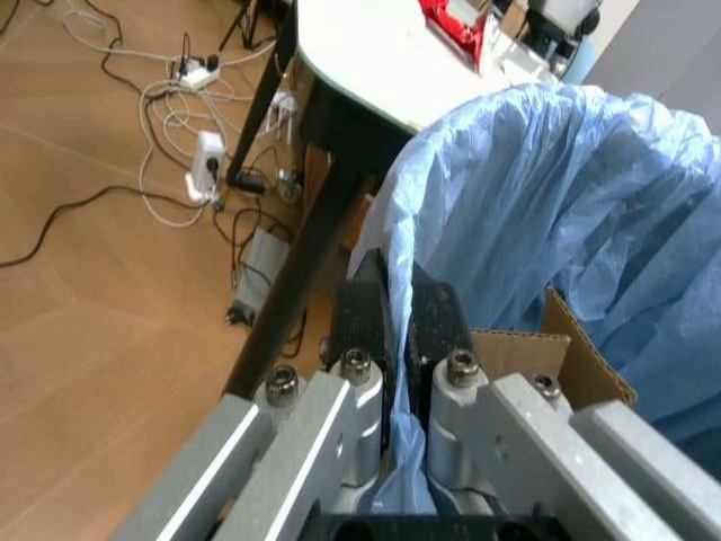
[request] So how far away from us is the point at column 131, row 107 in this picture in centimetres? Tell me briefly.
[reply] 121.4 centimetres or so.
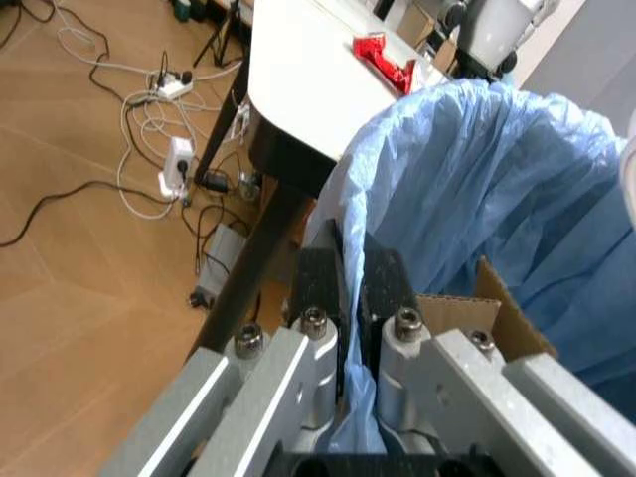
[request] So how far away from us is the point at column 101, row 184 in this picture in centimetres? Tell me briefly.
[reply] 104.4 centimetres or so.
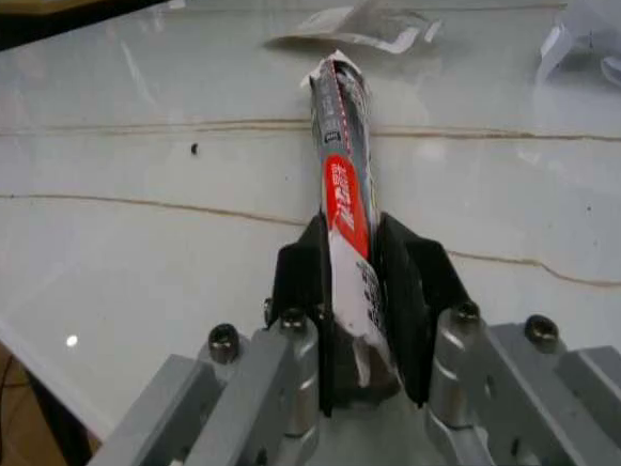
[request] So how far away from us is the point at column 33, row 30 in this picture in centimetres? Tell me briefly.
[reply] 118.5 centimetres or so.
